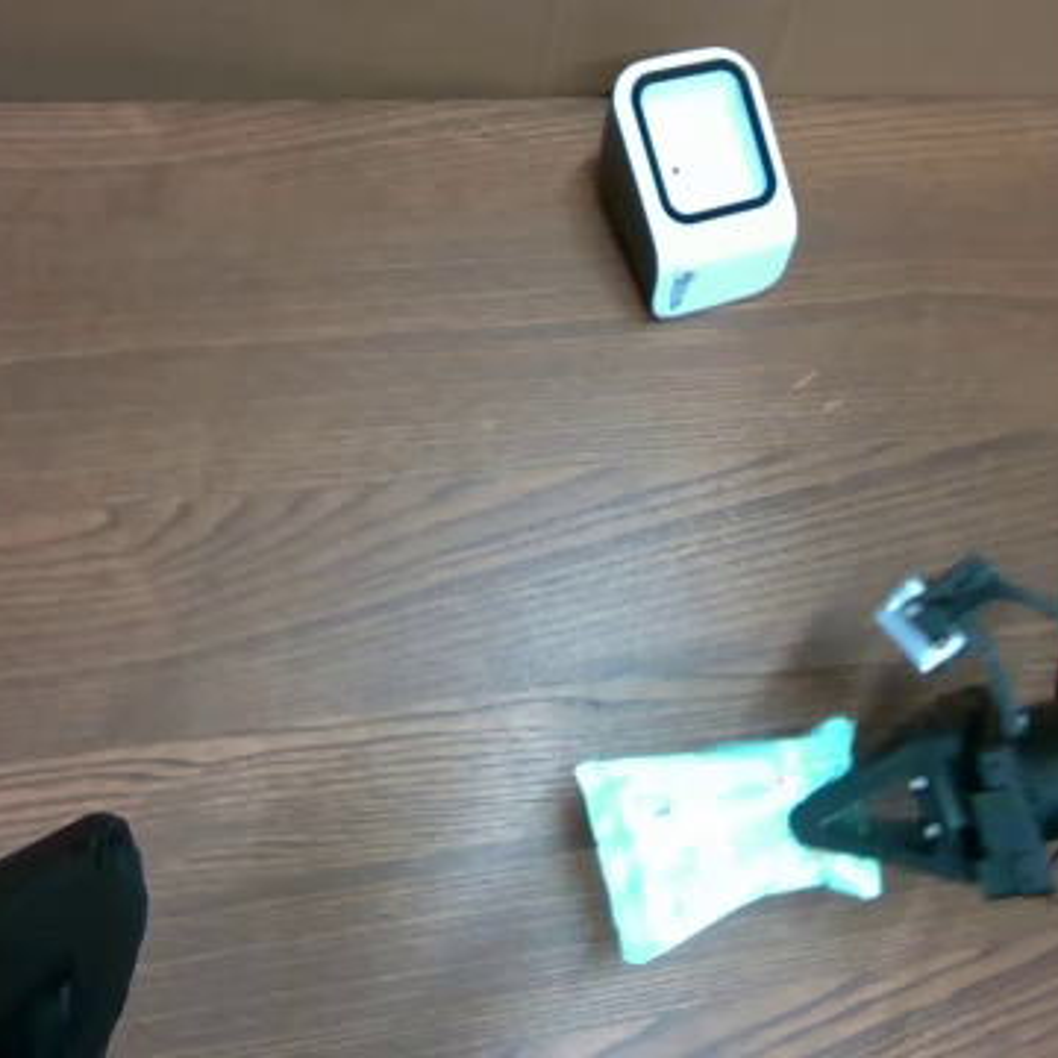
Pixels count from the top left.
The breadth of the white cube-shaped scanner is about 101 mm.
Seen from the camera, the white cube-shaped scanner lies at a depth of 526 mm.
